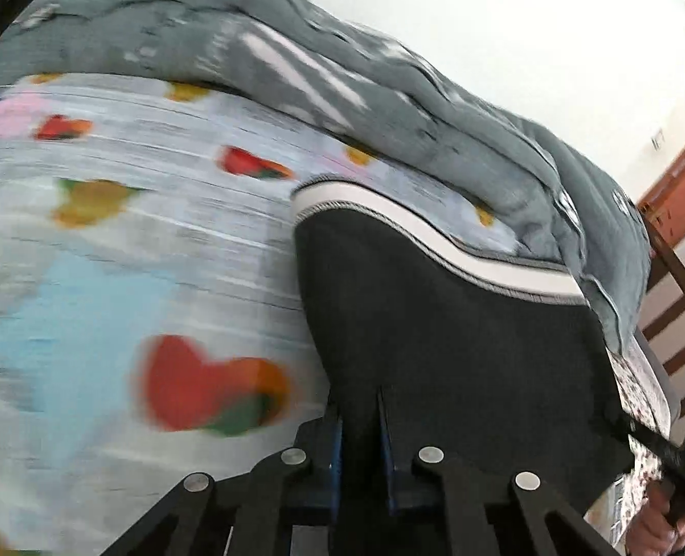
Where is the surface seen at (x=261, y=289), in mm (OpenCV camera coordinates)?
(-52, 7, 198)

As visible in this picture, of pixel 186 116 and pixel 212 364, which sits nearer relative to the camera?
pixel 212 364

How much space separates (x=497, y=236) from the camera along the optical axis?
1.608 ft

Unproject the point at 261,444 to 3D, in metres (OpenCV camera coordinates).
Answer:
(-0.039, 0.076, 0.129)

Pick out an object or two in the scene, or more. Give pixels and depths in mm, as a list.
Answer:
- grey blanket (261,50): 296 mm
- bed sheet (107,265): 152 mm

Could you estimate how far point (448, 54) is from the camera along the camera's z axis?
560mm

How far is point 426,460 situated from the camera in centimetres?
7.0

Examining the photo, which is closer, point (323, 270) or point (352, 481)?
point (352, 481)

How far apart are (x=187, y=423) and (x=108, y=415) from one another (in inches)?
1.54

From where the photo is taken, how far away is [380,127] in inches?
14.92

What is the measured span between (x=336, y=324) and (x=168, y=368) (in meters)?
0.086

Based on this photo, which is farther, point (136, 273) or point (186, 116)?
point (186, 116)

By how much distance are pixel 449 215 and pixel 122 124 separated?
1.483 ft

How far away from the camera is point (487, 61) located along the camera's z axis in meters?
0.566

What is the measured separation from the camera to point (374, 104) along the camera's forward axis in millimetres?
359

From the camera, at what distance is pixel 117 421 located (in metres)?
0.103

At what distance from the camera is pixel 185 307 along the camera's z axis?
162mm

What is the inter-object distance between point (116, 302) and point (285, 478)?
0.456ft
